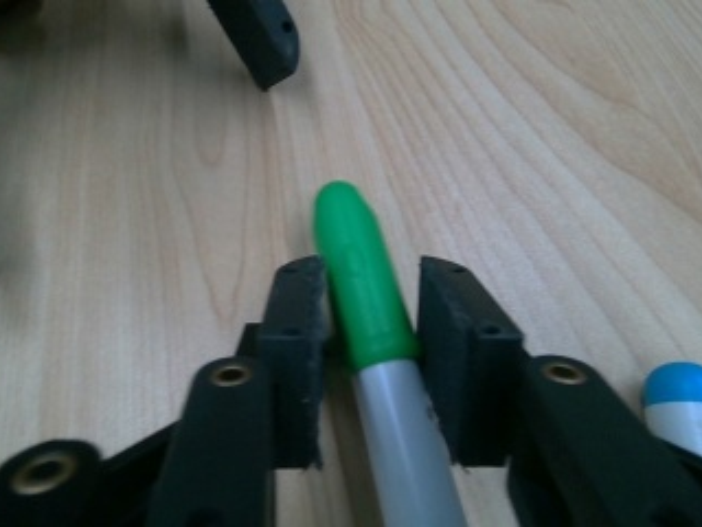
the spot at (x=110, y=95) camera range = 6 inches
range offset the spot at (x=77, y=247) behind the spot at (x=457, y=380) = 2 inches
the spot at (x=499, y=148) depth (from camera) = 6 inches
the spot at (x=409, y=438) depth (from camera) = 3 inches
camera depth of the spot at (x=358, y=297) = 3 inches
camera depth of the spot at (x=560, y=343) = 4 inches
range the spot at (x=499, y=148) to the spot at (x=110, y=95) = 5 inches
